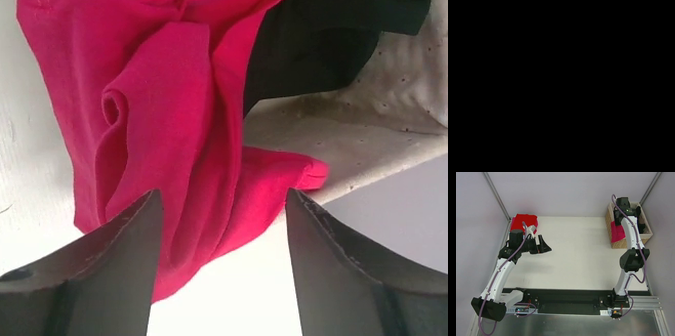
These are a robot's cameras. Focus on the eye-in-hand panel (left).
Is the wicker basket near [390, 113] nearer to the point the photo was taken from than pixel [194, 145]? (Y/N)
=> N
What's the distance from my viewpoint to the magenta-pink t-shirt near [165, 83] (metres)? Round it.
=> I'd estimate 0.18 m.
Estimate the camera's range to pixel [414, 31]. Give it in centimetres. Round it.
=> 29 cm, roughly.
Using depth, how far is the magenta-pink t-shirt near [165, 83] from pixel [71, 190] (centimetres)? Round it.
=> About 21 cm, straight-line.
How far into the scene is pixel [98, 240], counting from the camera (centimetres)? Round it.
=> Approximately 10 cm.
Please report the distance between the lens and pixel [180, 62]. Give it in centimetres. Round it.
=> I'd say 19 cm.
